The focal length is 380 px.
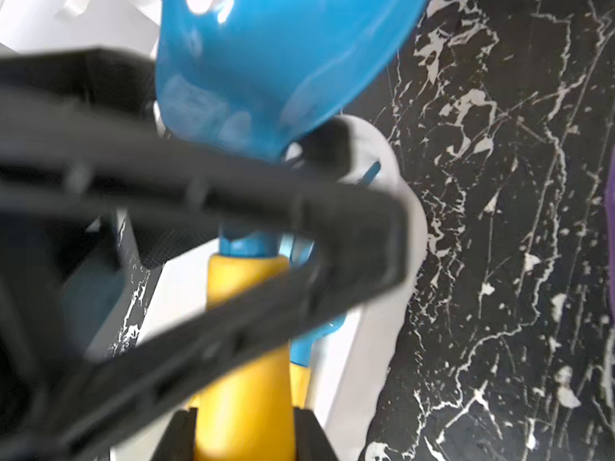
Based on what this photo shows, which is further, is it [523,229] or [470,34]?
[470,34]

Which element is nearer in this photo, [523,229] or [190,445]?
[190,445]

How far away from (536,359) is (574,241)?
0.05 metres

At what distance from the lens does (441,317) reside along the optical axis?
0.22 meters

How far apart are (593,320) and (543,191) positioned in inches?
2.29

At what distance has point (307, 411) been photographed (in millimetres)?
86

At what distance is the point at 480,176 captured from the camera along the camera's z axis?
22.7cm

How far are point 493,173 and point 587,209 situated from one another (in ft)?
0.14

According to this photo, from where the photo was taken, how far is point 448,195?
23.5cm

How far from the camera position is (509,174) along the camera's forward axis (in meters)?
0.22

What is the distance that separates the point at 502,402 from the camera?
0.627ft

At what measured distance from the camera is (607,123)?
0.656 ft

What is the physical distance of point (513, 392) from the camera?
190 mm

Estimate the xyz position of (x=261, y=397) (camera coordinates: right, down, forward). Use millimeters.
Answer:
(-10, 30, 75)

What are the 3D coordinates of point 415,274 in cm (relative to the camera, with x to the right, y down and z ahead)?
(5.9, 2.3, 23.2)

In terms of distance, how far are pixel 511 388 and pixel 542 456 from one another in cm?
2.4

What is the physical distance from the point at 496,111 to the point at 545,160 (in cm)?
3.9

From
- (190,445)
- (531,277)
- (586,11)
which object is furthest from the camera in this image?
(586,11)

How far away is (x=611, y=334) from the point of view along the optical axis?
0.18m

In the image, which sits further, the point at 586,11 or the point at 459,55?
the point at 459,55

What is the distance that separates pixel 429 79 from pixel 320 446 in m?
0.24

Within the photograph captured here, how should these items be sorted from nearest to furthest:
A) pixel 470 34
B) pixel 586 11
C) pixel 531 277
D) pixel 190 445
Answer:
pixel 190 445 → pixel 531 277 → pixel 586 11 → pixel 470 34

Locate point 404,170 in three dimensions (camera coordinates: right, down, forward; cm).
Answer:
(5.9, -3.6, 25.7)
